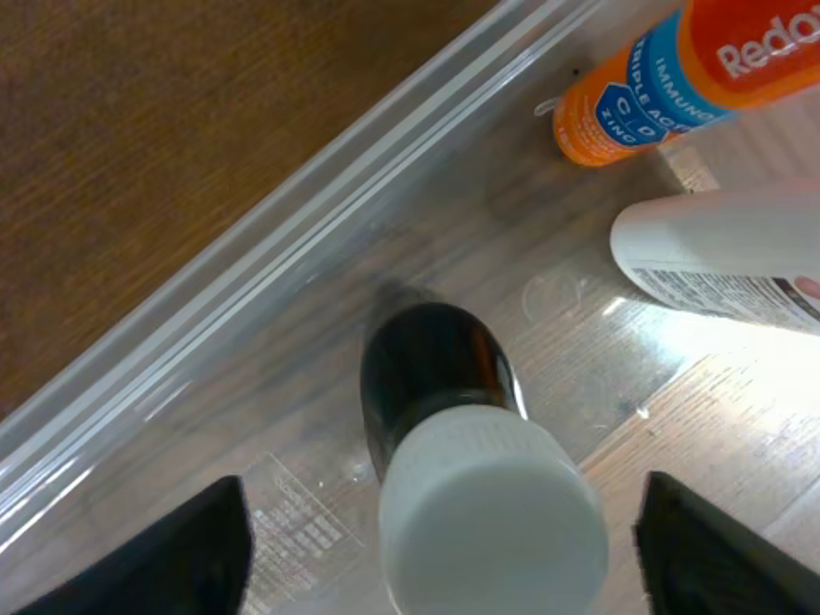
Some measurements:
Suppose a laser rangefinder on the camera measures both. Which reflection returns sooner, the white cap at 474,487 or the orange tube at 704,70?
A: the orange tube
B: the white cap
B
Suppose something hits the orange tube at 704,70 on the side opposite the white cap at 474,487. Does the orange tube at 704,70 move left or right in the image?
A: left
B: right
A
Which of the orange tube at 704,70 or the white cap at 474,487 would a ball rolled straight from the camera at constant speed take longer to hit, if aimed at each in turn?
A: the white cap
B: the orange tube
B
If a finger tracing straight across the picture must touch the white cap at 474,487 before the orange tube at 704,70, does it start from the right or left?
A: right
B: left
B
